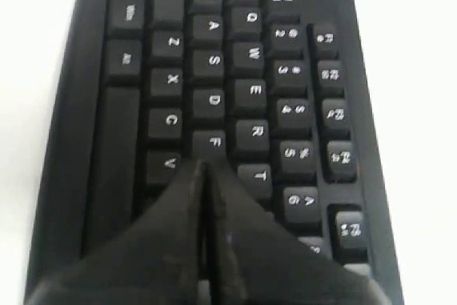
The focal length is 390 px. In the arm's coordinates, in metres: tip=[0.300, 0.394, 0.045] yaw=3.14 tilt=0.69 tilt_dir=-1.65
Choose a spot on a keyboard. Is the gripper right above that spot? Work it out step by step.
Keyboard: pixel (202, 54)
Going straight down, the gripper lands at: (192, 216)
Gap right in the image ≈ 0.002 m
Gap up in the image ≈ 0.071 m
Image right, in the arm's axes = (cos(yaw), sin(yaw)) = (cos(3.14), sin(3.14)) = (-1.000, 0.002)
Image up, in the arm's axes = (-sin(yaw), cos(yaw)) = (-0.002, -1.000)
Move = gap right × image right + gap up × image up = 0.002 × (-1.000, 0.002) + 0.071 × (-0.002, -1.000) = (-0.002, -0.071) m
Goal = tip + move = (0.300, 0.394) + (-0.002, -0.071) = (0.298, 0.323) m
Length of the move = √((-0.002)² + (-0.071)²) = 0.071 m
Lined up (within 0.02 m)? 0.071 ≥ 0.02, so no
